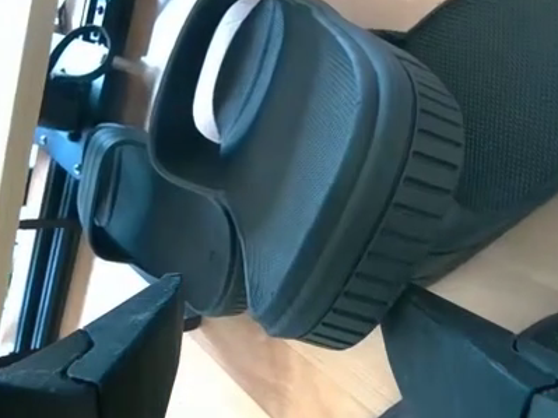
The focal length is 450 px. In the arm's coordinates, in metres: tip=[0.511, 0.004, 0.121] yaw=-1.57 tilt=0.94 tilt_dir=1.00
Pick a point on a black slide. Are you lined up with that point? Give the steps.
Black slide: pixel (160, 229)
Going straight down, the gripper lands at: (285, 294)
Gap right in the image ≈ -0.198 m
Gap up in the image ≈ 0.032 m
Image right, in the arm's axes = (cos(yaw), sin(yaw)) = (cos(-1.57), sin(-1.57)) = (0.001, -1.000)
Image up, in the arm's axes = (-sin(yaw), cos(yaw)) = (1.000, 0.001)
Move = gap right * image right + gap up * image up = -0.198 * (0.001, -1.000) + 0.032 * (1.000, 0.001) = (0.032, 0.198) m
Goal = tip + move = (0.511, 0.004) + (0.032, 0.198) = (0.543, 0.202) m
Length of the move = sqrt(0.032^2 + 0.198^2) = 0.201 m
Lined up (within 0.02 m)? 0.201 >= 0.02, so no
